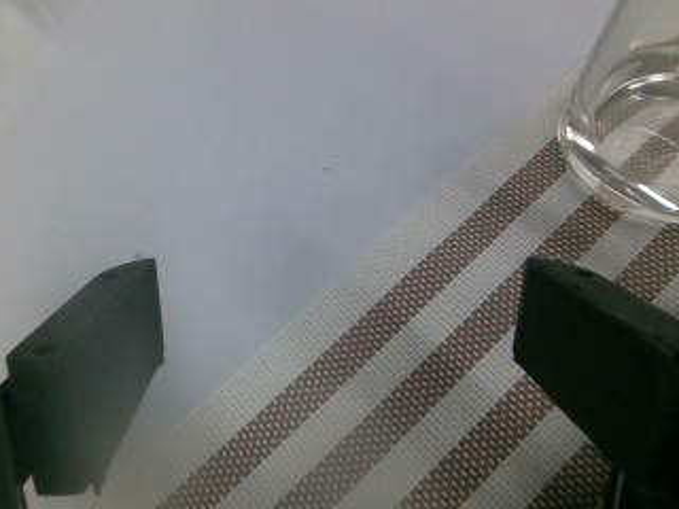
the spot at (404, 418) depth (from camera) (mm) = 140
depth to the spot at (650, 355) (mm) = 69
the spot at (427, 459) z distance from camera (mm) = 136
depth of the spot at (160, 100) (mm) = 192
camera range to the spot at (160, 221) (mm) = 170
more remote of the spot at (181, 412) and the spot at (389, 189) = spot at (389, 189)
